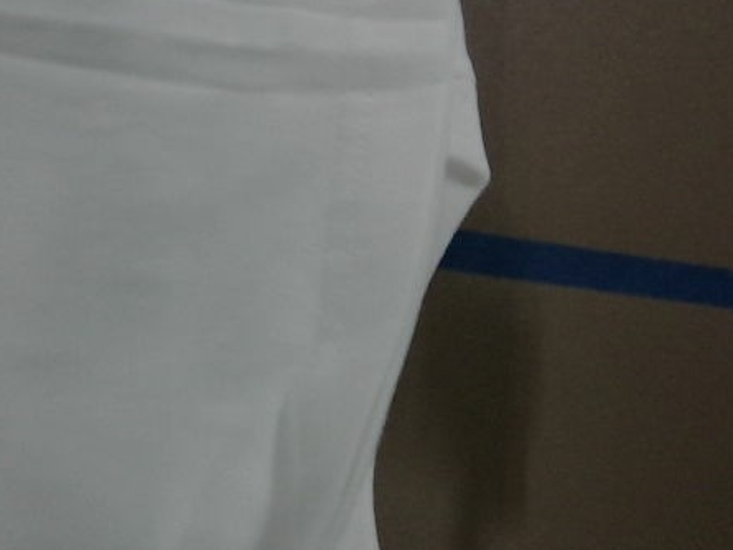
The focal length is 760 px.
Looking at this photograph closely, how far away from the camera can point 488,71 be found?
6.93 inches

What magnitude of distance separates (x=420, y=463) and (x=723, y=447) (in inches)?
3.08

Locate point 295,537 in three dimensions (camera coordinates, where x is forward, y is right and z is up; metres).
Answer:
(0.163, -0.015, -0.055)

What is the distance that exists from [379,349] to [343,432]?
0.019 metres

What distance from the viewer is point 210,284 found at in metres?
0.158

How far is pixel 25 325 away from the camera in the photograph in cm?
14.9

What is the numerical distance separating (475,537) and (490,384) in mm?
35

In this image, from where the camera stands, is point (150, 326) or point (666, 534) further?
point (666, 534)

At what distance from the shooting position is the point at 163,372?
0.511ft

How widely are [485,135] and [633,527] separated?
3.94 inches

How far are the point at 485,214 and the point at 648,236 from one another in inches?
1.67

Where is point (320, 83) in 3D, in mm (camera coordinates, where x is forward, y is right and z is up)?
(164, -10, 42)

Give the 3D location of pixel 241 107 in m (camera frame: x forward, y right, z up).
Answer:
(0.160, -0.027, 0.036)

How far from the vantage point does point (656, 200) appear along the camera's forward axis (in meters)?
0.187

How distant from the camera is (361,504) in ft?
0.548

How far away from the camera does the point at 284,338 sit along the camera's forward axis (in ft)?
0.531

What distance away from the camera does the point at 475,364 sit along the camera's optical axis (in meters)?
0.177

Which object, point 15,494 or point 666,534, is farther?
point 666,534

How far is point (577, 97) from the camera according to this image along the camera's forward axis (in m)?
0.182

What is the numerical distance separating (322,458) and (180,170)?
68mm

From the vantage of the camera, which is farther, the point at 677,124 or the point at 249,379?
the point at 677,124
